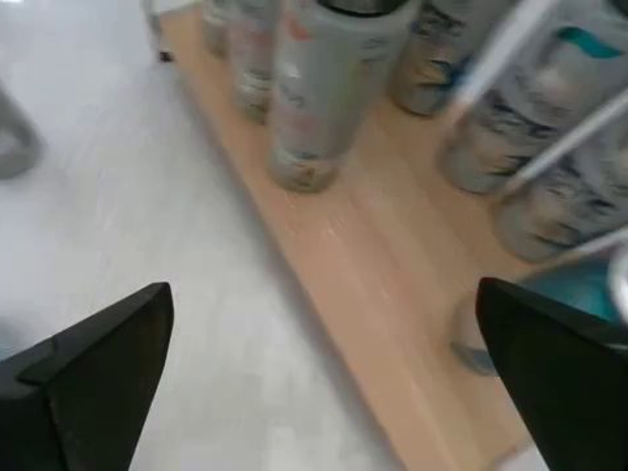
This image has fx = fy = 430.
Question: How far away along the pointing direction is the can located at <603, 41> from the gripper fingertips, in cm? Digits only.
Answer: 10.8

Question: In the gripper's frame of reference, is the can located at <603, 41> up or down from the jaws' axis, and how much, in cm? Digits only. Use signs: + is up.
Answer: 7.0

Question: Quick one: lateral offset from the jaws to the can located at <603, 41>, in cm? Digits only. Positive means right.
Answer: 13.1

